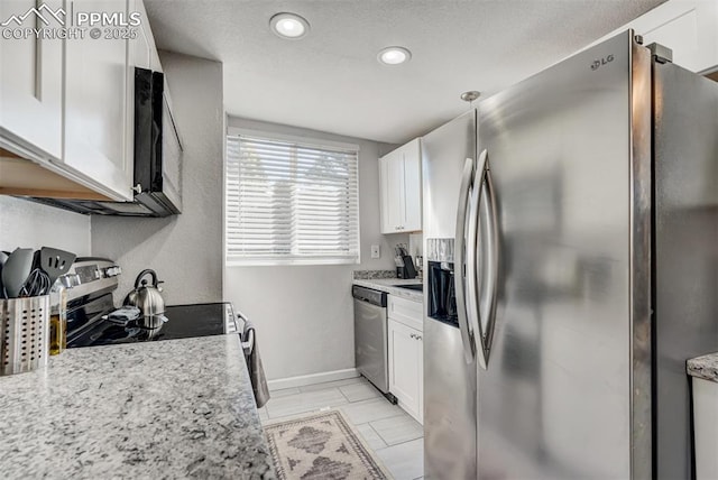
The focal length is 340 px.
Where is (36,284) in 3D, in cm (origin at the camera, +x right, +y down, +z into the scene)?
(-85, 12, 91)

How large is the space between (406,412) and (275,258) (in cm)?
165

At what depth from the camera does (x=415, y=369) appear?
7.73ft

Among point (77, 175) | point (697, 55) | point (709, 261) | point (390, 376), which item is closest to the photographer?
point (77, 175)

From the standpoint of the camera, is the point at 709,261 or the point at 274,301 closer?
the point at 709,261

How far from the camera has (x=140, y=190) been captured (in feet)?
3.58

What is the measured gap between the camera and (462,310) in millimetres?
1356

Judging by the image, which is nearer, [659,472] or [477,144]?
[659,472]

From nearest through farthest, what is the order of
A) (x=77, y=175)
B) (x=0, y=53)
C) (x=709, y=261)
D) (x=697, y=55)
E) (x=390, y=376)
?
1. (x=0, y=53)
2. (x=77, y=175)
3. (x=709, y=261)
4. (x=697, y=55)
5. (x=390, y=376)

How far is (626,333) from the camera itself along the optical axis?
89 cm

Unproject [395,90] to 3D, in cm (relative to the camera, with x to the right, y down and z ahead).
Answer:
(25, -104, 238)

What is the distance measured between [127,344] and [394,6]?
173 cm

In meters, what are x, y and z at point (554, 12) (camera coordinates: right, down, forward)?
(0.90, -1.04, 1.57)

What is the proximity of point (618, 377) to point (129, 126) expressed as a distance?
1577 mm

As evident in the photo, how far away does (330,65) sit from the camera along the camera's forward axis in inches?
80.7

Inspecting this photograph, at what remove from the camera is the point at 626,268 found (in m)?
0.89

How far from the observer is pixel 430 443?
169 cm

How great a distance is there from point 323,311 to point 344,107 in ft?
5.89

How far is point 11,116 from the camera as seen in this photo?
45 cm

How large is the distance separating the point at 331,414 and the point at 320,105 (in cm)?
232

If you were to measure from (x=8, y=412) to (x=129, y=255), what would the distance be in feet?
4.48

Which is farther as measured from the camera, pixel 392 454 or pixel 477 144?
pixel 392 454

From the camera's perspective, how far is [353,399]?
280 cm
